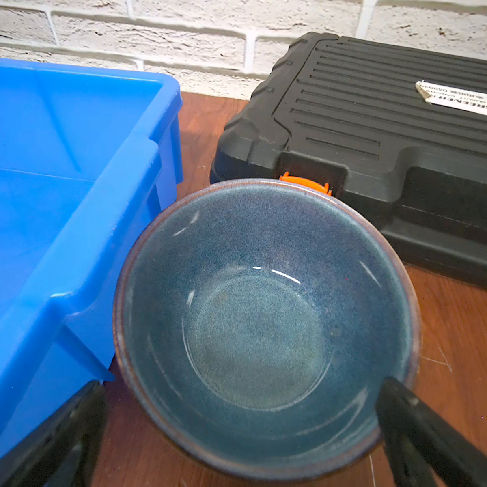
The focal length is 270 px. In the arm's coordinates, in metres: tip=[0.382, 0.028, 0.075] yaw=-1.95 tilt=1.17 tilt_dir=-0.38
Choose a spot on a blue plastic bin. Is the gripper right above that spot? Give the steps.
Blue plastic bin: at (24, 169)
Going straight down, the gripper lands at: (237, 426)
Gap right in the picture: about -0.205 m
Gap up in the picture: about 0.197 m
Picture right, in the arm's axes = (cos(yaw), sin(yaw)) = (cos(-1.95), sin(-1.95)) = (-0.370, -0.929)
Picture up, in the arm's axes = (-sin(yaw), cos(yaw)) = (0.929, -0.370)
Move = gap right * picture right + gap up * picture up = -0.205 * (-0.370, -0.929) + 0.197 * (0.929, -0.370) = (0.259, 0.118) m
Target = tip + move = (0.382, 0.028) + (0.259, 0.118) = (0.641, 0.146) m
Distance to move = sqrt(0.259^2 + 0.118^2) = 0.285 m
Lined up (within 0.02 m)? 0.285 >= 0.02, so no
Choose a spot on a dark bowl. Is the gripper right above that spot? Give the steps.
Dark bowl: at (265, 313)
Going straight down, the gripper lands at: (237, 426)
Gap right in the picture: about 0.019 m
Gap up in the picture: about 0.060 m
Picture right, in the arm's axes = (cos(yaw), sin(yaw)) = (cos(-1.95), sin(-1.95)) = (-0.370, -0.929)
Picture up, in the arm's axes = (-sin(yaw), cos(yaw)) = (0.929, -0.370)
Move = gap right * picture right + gap up * picture up = 0.019 * (-0.370, -0.929) + 0.060 * (0.929, -0.370) = (0.049, -0.040) m
Target = tip + move = (0.382, 0.028) + (0.049, -0.040) = (0.431, -0.012) m
Distance to move = sqrt(0.049^2 + (-0.040)^2) = 0.063 m
Lined up (within 0.02 m)? 0.063 >= 0.02, so no
